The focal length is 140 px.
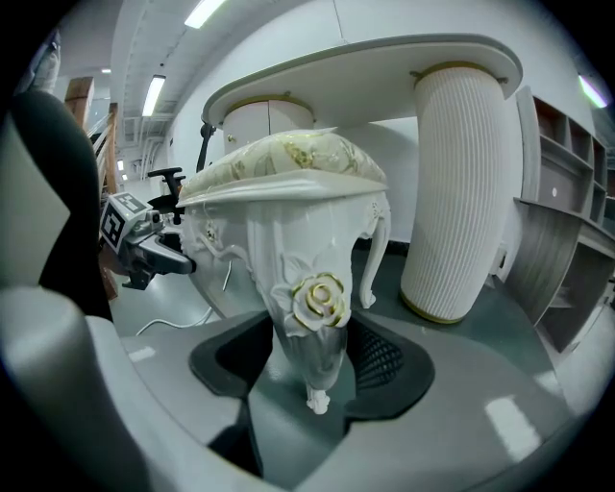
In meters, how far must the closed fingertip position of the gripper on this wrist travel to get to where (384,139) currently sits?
0.88

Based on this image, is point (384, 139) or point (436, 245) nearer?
point (436, 245)

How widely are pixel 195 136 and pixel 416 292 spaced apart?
2.74 metres

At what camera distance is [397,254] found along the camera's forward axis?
740 millimetres

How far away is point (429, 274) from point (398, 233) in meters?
0.49

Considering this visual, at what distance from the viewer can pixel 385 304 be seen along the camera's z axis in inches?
16.26

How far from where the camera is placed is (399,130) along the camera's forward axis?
56.5cm

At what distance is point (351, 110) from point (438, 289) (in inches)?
30.11

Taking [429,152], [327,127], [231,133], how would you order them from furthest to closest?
[327,127]
[231,133]
[429,152]

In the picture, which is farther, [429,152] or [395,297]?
[395,297]

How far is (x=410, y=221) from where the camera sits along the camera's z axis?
2.264 feet

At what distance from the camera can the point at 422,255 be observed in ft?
1.11

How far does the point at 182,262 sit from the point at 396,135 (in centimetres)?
95.0

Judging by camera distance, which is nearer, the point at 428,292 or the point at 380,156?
the point at 428,292

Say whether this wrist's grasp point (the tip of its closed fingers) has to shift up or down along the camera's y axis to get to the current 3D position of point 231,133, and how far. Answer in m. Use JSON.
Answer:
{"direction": "up", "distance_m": 0.444}

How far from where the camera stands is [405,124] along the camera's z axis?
538 millimetres

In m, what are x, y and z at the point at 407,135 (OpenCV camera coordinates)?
(0.493, -0.540, 0.553)

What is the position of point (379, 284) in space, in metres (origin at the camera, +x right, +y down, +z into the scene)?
(0.260, 0.164, 0.510)

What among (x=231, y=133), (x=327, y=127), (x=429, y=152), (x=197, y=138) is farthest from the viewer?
(x=197, y=138)

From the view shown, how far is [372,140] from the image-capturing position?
0.65m

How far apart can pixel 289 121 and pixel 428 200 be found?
0.51 metres

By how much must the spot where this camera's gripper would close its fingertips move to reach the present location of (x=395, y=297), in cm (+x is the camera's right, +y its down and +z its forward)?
(29.4, 13.6, 32.6)

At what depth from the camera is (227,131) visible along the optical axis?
1.375 ft

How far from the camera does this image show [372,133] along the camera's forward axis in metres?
0.64

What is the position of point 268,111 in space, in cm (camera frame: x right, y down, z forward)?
(-14.2, -43.8, 38.3)

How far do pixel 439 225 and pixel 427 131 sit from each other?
0.26m

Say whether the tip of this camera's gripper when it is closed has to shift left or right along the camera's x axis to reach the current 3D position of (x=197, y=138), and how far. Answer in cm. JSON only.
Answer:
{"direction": "left", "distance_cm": 154.3}
